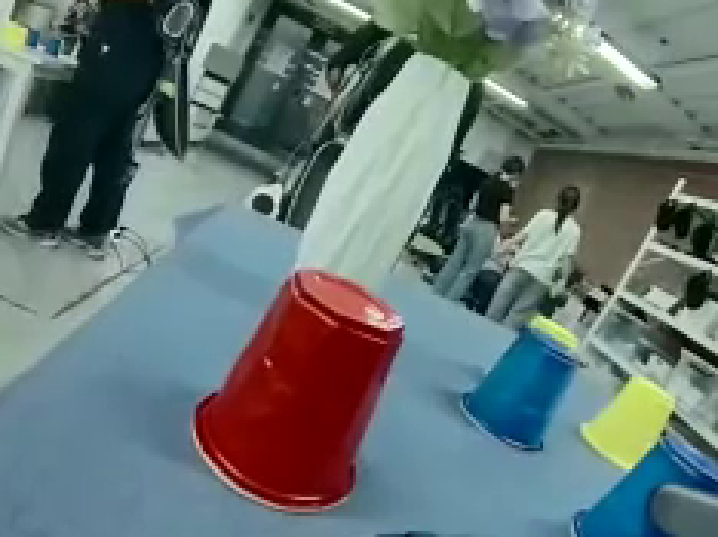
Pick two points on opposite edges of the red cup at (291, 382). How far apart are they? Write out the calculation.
Real size ≈ 5.5 cm
Edges: (245, 350), (363, 433)
Apparent size = √((363 - 245)² + (433 - 350)²) = 144 px
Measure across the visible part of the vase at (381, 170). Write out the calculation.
Real size ≈ 6.5 cm
Edges: (345, 152), (430, 195)
Apparent size = √((430 - 345)² + (195 - 152)²) = 95 px
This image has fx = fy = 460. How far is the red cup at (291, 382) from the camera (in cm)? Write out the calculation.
Depth = focal length · real size / apparent size = 460 · 5.5 / 144 = 17.6 cm
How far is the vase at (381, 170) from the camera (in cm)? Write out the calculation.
Depth = focal length · real size / apparent size = 460 · 6.5 / 95 = 31.5 cm
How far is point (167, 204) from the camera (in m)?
3.103
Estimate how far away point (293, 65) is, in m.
4.805
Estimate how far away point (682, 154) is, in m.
4.041
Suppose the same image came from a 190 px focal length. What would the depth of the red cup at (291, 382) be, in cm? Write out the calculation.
Depth = focal length · real size / apparent size = 190 · 5.5 / 144 = 7.3 cm
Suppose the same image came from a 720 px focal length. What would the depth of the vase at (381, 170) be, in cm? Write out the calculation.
Depth = focal length · real size / apparent size = 720 · 6.5 / 95 = 49.3 cm
